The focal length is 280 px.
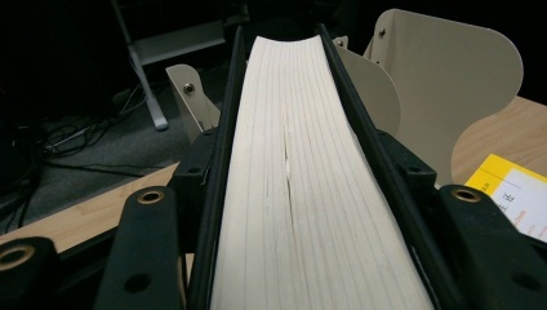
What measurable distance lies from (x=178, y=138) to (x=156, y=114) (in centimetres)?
28.9

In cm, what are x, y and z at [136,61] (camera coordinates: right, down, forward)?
(-81.7, -55.8, 165.6)

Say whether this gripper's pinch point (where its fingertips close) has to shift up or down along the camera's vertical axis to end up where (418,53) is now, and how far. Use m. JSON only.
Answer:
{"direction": "up", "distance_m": 0.107}

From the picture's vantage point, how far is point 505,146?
0.369 m

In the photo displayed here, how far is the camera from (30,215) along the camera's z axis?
117.5 centimetres

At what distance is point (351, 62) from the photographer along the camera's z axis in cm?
26.2

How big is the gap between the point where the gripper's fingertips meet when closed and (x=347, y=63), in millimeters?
190

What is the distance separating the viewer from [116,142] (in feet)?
4.999

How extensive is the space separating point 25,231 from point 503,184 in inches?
19.23

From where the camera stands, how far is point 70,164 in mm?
1407

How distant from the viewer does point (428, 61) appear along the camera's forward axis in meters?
0.280

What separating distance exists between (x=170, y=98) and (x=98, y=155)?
1.981 ft

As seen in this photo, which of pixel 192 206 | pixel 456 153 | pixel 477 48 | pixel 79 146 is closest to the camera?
pixel 192 206

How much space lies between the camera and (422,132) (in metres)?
0.319

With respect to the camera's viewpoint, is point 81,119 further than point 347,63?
Yes

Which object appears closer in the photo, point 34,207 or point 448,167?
point 448,167

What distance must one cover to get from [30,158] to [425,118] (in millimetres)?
1605

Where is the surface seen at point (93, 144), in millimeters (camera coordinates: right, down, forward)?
(-988, -62, 1527)

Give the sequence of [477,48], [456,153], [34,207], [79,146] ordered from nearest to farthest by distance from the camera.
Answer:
[477,48] → [456,153] → [34,207] → [79,146]

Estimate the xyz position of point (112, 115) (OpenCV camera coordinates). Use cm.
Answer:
(-89.4, -22.0, 155.0)

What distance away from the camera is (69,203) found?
1211 millimetres

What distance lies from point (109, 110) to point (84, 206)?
139.0cm

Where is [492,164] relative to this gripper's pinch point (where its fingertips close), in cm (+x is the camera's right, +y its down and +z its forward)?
(18.3, 0.6, 13.4)

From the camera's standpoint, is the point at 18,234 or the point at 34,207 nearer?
the point at 18,234

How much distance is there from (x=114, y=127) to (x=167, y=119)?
307mm

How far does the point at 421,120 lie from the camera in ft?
1.032

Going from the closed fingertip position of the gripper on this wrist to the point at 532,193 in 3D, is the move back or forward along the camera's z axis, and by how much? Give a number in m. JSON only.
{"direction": "forward", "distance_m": 0.111}
